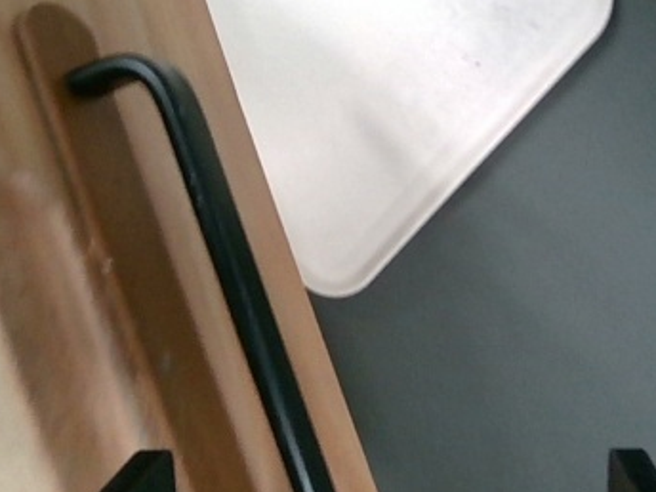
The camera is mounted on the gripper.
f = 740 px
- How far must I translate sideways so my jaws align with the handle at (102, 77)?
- Approximately 80 millimetres to the left.
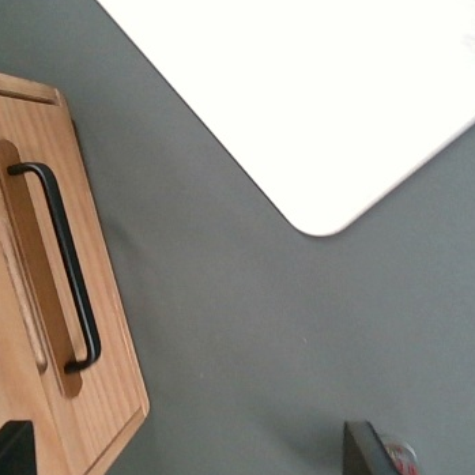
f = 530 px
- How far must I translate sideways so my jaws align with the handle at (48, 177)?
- Approximately 119 millimetres to the left.
